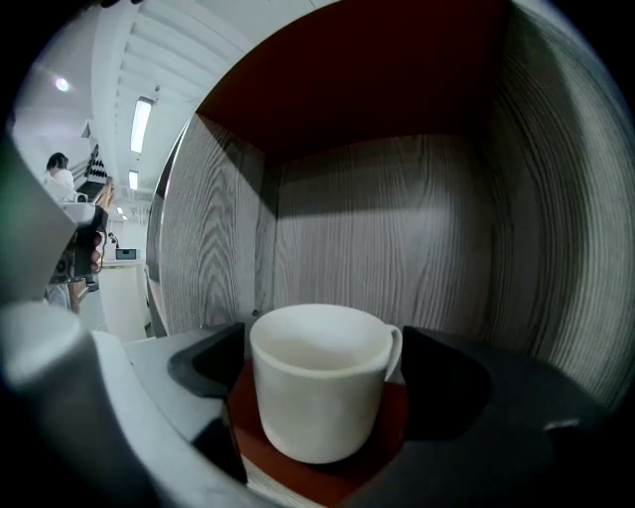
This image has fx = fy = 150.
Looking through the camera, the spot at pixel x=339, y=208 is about 6.4 inches away.
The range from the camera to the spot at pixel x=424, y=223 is 4.8 inches.
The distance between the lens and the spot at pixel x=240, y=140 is 5.5 inches.
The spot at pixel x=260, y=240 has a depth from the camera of 7.2 inches.
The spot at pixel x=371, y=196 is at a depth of 5.8 inches.
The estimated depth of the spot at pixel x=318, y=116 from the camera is 4.7 inches.
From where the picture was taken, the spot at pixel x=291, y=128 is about 5.3 inches away.
